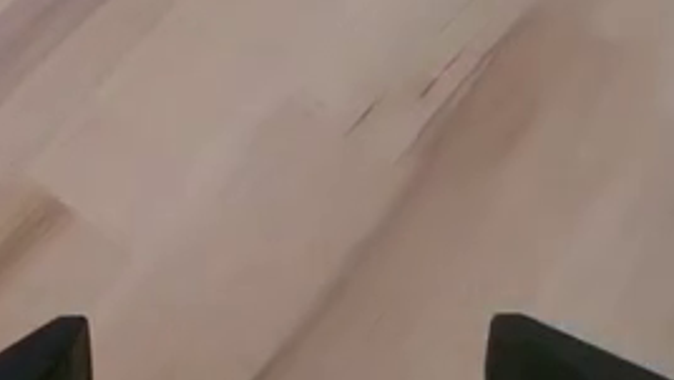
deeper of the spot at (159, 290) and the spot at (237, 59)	The spot at (237, 59)
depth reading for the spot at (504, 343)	10 centimetres
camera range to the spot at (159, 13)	26 centimetres
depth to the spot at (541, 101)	25 centimetres
